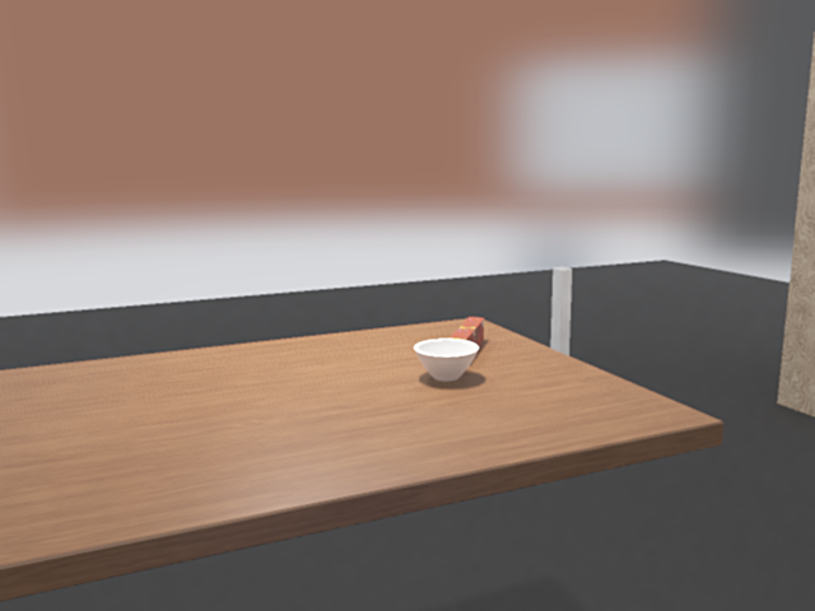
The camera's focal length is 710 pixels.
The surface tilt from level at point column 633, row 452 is 90°.
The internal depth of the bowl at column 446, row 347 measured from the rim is 1.5 inches.
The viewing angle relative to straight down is 78°.
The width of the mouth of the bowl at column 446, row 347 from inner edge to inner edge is 3.1 inches.
